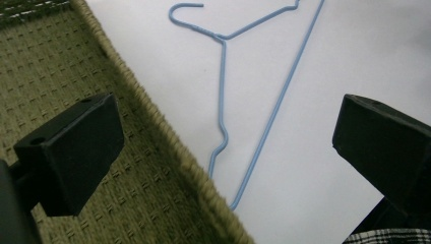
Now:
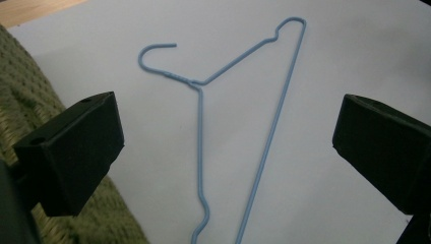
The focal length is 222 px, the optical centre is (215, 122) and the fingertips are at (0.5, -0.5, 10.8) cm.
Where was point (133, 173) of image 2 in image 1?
[161, 102]
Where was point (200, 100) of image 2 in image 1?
[223, 51]
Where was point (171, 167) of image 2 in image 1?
[195, 100]
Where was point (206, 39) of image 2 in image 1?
[231, 3]
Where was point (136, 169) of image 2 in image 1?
[164, 99]
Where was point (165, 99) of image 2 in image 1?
[191, 47]
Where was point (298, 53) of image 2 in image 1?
[316, 21]
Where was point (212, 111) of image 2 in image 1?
[234, 60]
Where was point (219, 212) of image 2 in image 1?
[236, 140]
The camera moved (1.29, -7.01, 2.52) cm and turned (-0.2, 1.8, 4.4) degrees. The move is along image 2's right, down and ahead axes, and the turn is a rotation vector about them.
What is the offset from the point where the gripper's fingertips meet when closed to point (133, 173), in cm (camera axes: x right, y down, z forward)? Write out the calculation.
Match in image 1: (161, 102)
Lens distortion: small
Corrected for the turn = (161, 102) rotated by (0.2, -1.8, -4.4) degrees = (152, 106)
Shift in y = 106 - 173 = -67 px
Pixels from centre = 106 - 122 = -16 px
Depth = (focal length * move down - pixels from centre * move ahead) / shift = (222 * (-7.01) - (-16) * 2.52) / (-67) = (-1556.22 - (-40.32)) / (-67) = -1515.9 / (-67) = 22.6 cm
Right of the camera = (x - centre x) * depth / focal length = (133 - 215) * 22.6 / 222 = -8.3 cm
Down from the camera = (y - centre y) * depth / focal length = (173 - 122) * 22.6 / 222 = 5.2 cm
From the fingertips = (right, down, depth) - fingertips = (-8.3, 5.2, 22.6) - (0.5, -0.5, 10.8) = (-8.8, 5.7, 11.8) cm
Between the fingers? no
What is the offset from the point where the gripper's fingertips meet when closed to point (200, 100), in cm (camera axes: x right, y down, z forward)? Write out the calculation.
Match in image 1: (223, 51)
Lens distortion: small
Corrected for the turn = (223, 51) rotated by (0.2, -1.8, -4.4) degrees = (211, 50)
Shift in y = 50 - 100 = -50 px
Pixels from centre = 50 - 122 = -72 px
Depth = (focal length * move down - pixels from centre * move ahead) / shift = (222 * (-7.01) - (-72) * 2.52) / (-50) = (-1556.22 - (-181.44)) / (-50) = -1374.78 / (-50) = 27.5 cm
Right of the camera = (x - centre x) * depth / focal length = (200 - 215) * 27.5 / 222 = -1.9 cm
Down from the camera = (y - centre y) * depth / focal length = (100 - 122) * 27.5 / 222 = -2.7 cm
From the fingertips = (right, down, depth) - fingertips = (-1.9, -2.7, 27.5) - (0.5, -0.5, 10.8) = (-2.4, -2.2, 16.7) cm
Between the fingers? no
